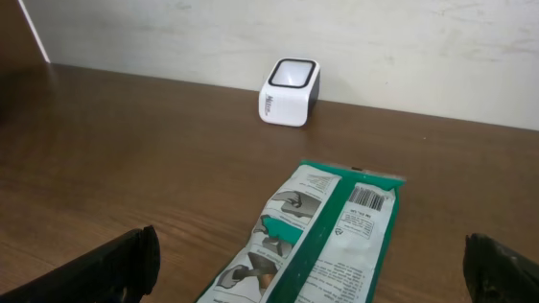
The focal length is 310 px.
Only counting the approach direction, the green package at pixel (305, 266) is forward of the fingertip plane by 131 millimeters.
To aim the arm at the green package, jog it 0 millimeters to the right and 149 millimeters down.
